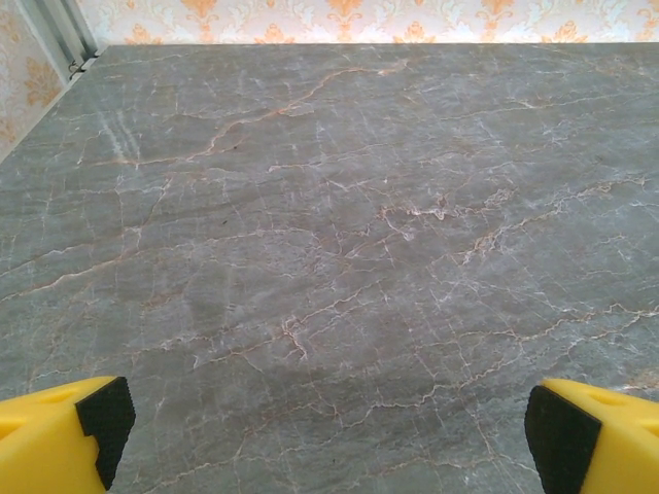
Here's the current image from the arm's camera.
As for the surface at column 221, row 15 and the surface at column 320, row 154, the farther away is the surface at column 221, row 15.
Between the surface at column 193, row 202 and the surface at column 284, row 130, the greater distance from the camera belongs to the surface at column 284, row 130.
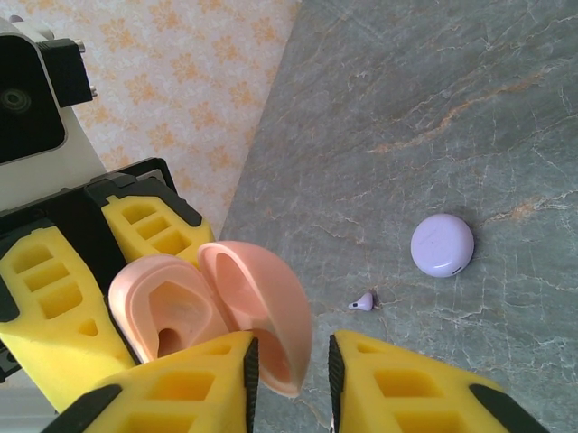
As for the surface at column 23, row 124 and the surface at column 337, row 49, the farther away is the surface at column 337, row 49.
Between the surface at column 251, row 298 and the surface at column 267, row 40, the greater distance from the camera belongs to the surface at column 267, row 40.
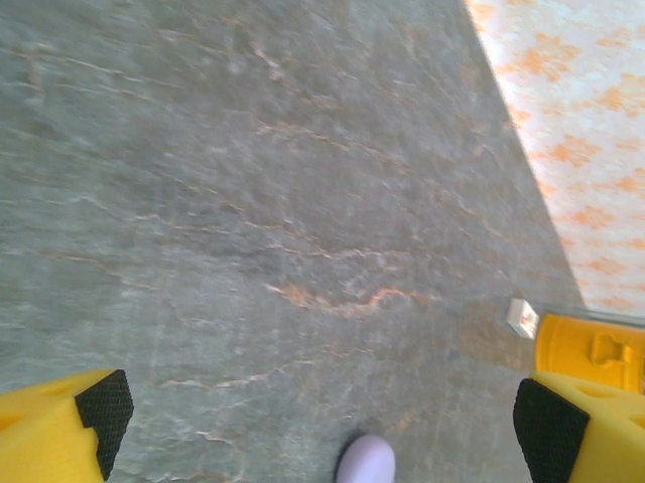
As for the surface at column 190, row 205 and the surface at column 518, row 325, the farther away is the surface at column 518, row 325.
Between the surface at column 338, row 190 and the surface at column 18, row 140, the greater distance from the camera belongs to the surface at column 338, row 190.
